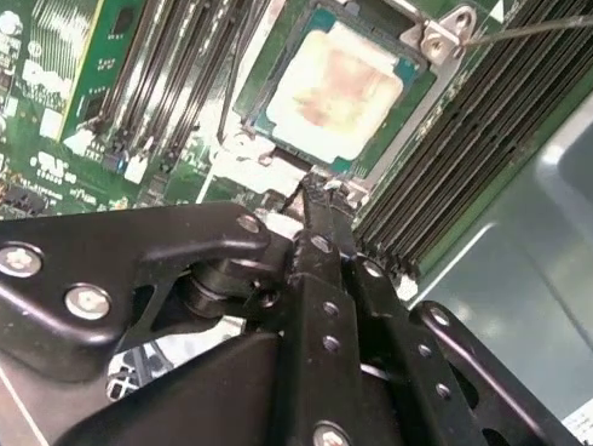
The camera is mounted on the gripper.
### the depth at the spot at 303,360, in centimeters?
7.4 centimeters

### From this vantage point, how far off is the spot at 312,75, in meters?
0.184 meters

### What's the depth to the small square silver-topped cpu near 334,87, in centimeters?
18.6 centimeters

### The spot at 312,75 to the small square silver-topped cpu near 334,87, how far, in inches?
0.4 inches

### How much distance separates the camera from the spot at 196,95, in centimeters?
19.3 centimeters

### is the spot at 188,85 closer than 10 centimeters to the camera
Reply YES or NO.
NO

